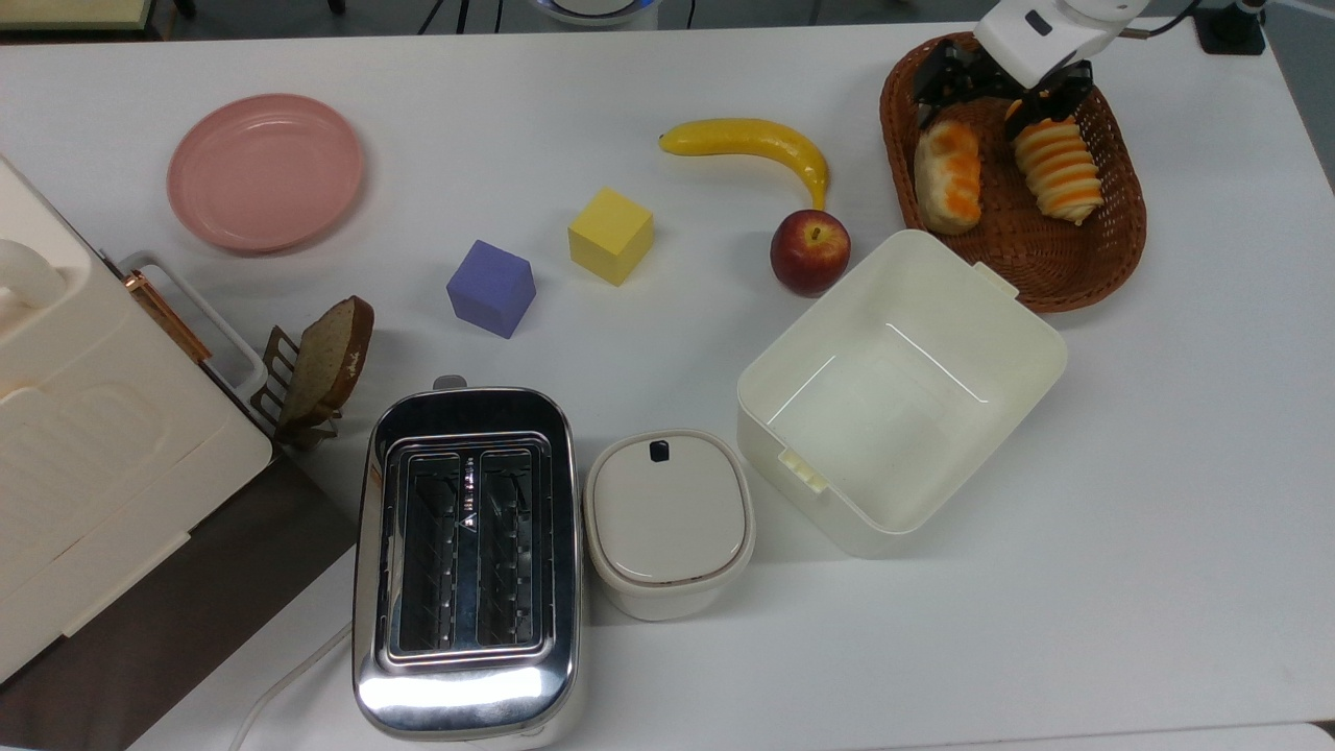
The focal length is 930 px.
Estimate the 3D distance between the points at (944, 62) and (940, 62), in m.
0.005
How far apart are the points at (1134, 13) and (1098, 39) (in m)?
0.03
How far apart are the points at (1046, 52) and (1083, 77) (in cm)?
14.8
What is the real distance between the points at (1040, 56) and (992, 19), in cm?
4.5
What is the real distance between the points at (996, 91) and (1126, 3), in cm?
15.1
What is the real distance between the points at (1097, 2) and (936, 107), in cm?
19.7
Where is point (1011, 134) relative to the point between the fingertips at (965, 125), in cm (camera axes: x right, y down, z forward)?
4.1, 1.0, -0.8
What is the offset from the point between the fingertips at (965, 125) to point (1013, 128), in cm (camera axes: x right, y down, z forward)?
4.3, 0.6, -1.0
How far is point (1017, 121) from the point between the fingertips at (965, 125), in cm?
4.7
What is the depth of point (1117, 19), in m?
0.68
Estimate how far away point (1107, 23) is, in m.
0.68
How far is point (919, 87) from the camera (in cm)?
83.9
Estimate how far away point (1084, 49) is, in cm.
70.1
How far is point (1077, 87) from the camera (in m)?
0.81
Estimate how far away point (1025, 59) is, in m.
0.69
